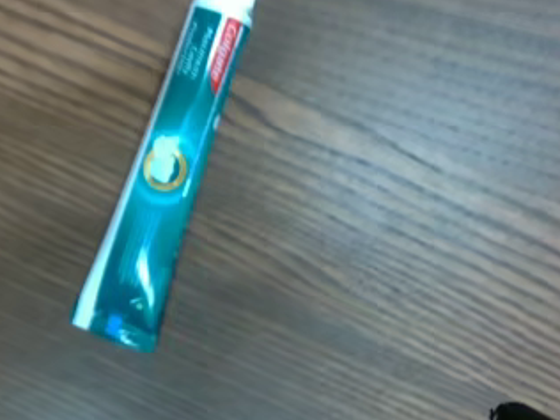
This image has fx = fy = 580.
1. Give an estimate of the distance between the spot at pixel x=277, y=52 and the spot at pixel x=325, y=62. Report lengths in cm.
Close to 1.8 centimetres.
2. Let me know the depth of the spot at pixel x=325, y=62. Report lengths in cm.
The spot at pixel x=325, y=62 sits about 21.2 centimetres away.
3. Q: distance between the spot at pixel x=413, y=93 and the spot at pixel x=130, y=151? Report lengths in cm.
Estimated: 10.5 centimetres.
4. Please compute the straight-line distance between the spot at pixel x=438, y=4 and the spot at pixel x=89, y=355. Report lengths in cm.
Straight line: 18.3 centimetres.
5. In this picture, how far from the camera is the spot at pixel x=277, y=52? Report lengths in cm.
The depth is 21.1 centimetres.
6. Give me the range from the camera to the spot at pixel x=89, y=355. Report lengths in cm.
I'd say 21.5 centimetres.
